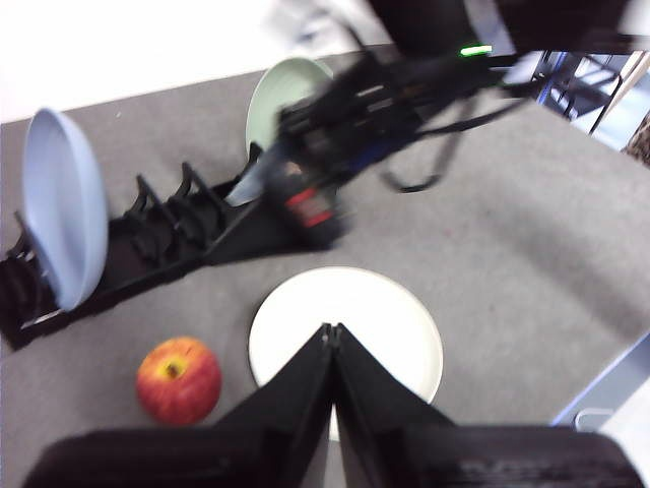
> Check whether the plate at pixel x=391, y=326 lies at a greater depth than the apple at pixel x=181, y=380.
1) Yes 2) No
1) Yes
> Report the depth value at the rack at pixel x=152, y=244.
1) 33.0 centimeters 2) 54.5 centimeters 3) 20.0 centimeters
2) 54.5 centimeters
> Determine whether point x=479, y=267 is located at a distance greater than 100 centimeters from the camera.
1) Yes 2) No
2) No
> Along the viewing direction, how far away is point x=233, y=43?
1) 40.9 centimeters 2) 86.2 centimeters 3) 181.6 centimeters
2) 86.2 centimeters
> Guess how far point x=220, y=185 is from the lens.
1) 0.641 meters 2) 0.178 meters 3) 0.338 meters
1) 0.641 meters
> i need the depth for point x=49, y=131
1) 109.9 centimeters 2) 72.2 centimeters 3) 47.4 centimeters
3) 47.4 centimeters
